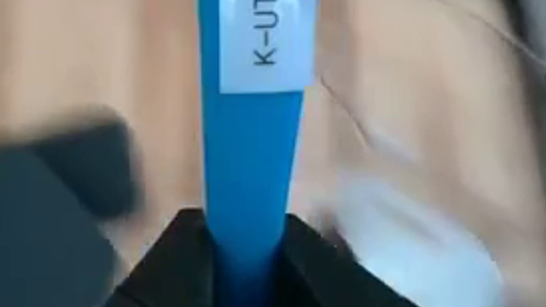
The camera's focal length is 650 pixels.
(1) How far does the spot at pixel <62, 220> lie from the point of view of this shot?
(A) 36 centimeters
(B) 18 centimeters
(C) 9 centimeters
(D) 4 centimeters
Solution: A
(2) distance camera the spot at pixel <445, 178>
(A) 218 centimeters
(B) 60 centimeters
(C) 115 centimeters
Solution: B
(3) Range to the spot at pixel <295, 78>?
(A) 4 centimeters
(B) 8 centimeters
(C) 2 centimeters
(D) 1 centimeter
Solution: B
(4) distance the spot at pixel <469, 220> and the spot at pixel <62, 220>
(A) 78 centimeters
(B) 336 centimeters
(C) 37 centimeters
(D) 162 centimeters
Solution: C
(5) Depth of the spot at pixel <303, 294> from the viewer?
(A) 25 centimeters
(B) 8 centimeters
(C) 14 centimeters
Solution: B
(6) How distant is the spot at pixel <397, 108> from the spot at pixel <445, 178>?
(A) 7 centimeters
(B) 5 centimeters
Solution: A
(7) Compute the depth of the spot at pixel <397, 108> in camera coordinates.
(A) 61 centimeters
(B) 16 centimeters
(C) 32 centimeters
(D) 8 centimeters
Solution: A
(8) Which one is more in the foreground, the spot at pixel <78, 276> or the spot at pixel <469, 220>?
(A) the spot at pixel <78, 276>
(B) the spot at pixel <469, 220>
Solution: A
